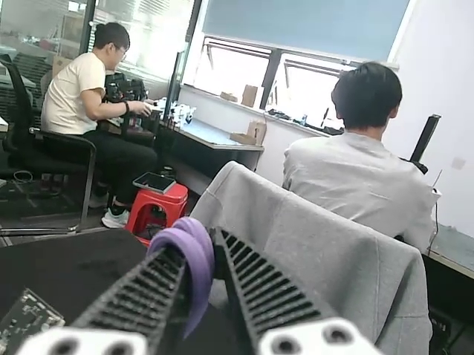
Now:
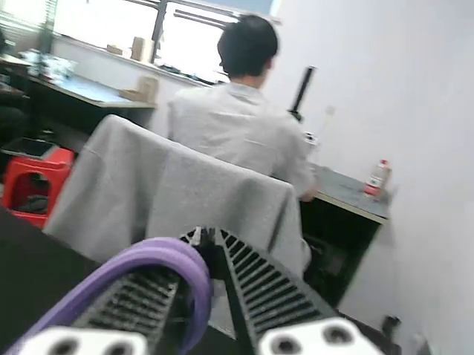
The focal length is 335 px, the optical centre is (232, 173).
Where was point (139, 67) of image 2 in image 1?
[250, 113]
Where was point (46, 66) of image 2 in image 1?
[173, 112]
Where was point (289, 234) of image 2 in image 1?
[413, 305]
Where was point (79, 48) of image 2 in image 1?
[200, 96]
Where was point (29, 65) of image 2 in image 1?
[161, 111]
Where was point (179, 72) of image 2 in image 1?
[288, 118]
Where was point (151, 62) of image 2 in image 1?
[262, 108]
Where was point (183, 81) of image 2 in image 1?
[291, 126]
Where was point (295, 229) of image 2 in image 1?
[420, 300]
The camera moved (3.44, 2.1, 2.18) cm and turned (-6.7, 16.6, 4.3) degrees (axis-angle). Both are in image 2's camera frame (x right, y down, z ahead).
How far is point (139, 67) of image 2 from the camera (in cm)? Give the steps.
In image 1: (250, 113)
Lens distortion: small
Without the rotation = (250, 113) rotated by (6.7, -16.6, -4.3) degrees = (144, 71)
Parallax in x = 144 − 139 = 5 px, too small to triangulate
Depth by eye ≈ 246.6 cm
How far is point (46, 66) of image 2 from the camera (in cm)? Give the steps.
In image 1: (173, 112)
Lens distortion: small
Without the rotation = (173, 112) rotated by (6.7, -16.6, -4.3) degrees = (54, 71)
Parallax in x = 54 − 46 = 8 px, too small to triangulate
Depth by eye ≈ 230.4 cm
